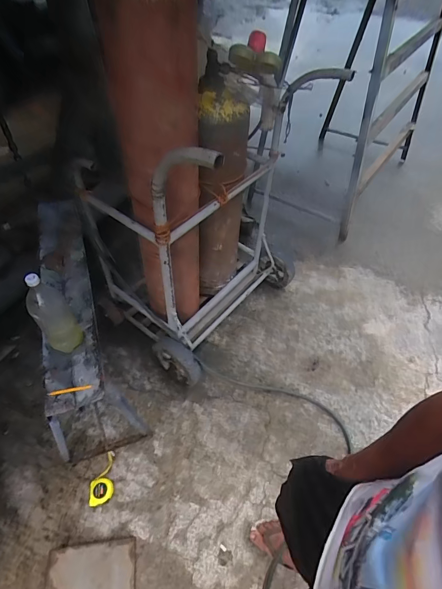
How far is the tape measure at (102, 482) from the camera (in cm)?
122.7
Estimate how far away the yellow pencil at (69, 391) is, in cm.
98.0
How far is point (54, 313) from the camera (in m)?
0.926
